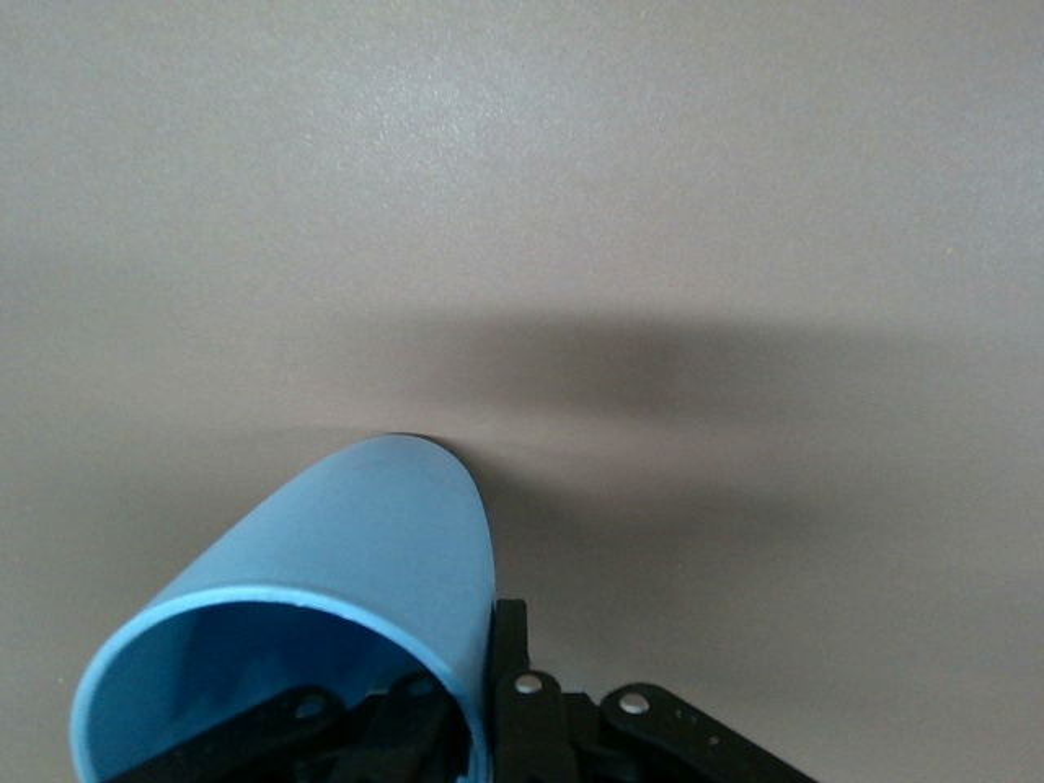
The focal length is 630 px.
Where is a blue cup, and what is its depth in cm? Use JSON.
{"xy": [349, 586], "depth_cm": 10.6}
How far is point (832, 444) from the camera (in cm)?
20.5
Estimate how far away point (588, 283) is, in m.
0.192
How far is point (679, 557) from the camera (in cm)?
21.9
